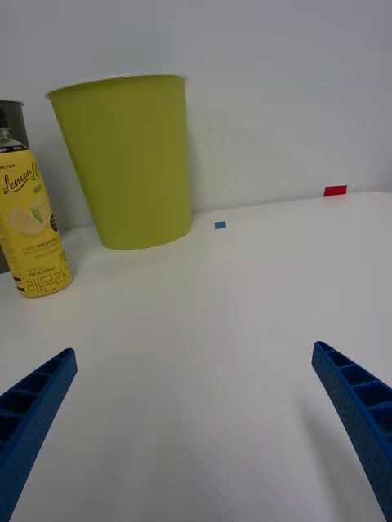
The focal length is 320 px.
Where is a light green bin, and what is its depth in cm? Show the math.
Pixel: (130, 152)
Edges: (115, 78), (129, 249)
Size in pixels = √((129 − 115)² + (249 − 78)²) = 172 px
Actual size ≈ 22.9 cm
Depth = focal length × actual size / size in pixels = 320 × 22.9 / 172 = 42.6 cm
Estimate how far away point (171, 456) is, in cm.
17.5
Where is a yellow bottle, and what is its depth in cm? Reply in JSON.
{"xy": [30, 240], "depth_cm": 35.0}
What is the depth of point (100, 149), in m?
0.42
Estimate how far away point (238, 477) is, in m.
0.16
